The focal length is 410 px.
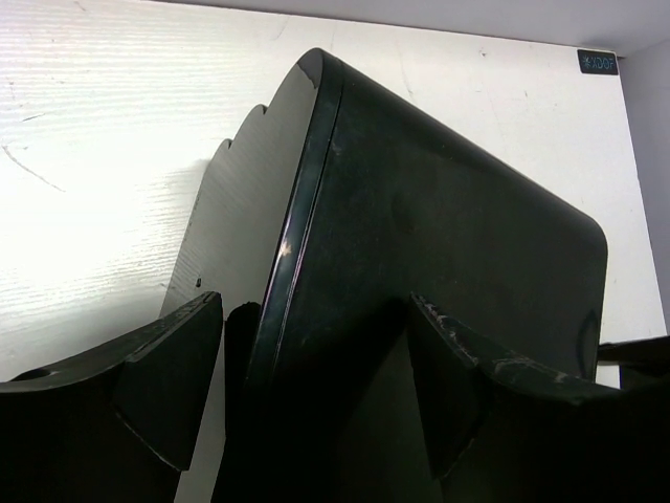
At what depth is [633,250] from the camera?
1.968 feet

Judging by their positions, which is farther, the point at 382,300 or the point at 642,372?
the point at 642,372

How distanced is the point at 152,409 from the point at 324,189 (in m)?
0.08

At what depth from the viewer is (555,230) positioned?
194 mm

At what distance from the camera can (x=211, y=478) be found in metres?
0.11

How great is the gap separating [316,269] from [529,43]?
526 mm

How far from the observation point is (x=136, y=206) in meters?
0.28

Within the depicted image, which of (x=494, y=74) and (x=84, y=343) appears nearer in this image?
(x=84, y=343)

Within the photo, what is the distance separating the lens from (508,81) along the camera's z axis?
0.48 m

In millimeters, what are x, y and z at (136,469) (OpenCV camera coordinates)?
(-40, 45, 85)

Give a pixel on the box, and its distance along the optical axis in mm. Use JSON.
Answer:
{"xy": [441, 231], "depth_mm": 156}

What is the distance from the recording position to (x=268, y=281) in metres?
0.12

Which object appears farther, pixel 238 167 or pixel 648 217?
pixel 648 217

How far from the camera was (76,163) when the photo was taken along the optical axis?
261 millimetres

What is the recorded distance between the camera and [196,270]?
0.696 feet

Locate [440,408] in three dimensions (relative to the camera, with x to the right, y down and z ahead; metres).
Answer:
(0.028, 0.038, 0.103)

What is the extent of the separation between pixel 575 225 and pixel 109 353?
210 mm

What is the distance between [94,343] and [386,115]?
0.23 metres
